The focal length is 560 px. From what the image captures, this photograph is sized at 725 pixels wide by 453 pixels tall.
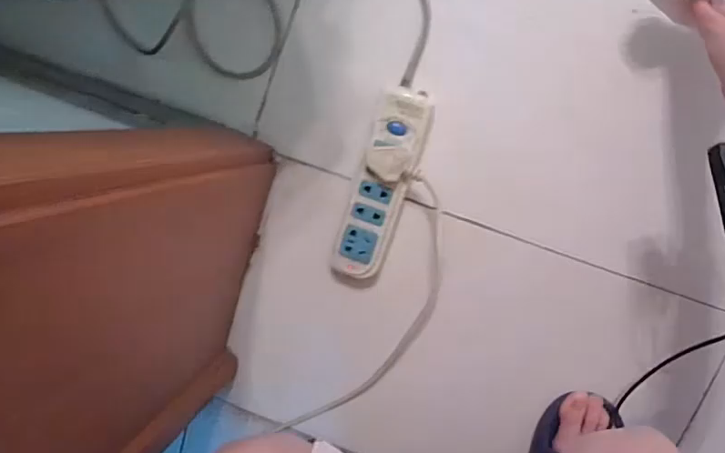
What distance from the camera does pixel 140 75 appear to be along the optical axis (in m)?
0.58

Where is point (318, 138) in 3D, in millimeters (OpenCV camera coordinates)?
(-45, -90, 567)

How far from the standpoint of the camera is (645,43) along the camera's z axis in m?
0.49

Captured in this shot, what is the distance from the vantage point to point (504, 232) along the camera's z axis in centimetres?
57.1

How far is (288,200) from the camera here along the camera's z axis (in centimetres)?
58.3

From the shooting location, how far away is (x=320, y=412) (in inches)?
24.25

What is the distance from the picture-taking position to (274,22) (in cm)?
55.4

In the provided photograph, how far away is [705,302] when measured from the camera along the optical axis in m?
0.54

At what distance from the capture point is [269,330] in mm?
607

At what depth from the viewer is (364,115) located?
1.810 ft
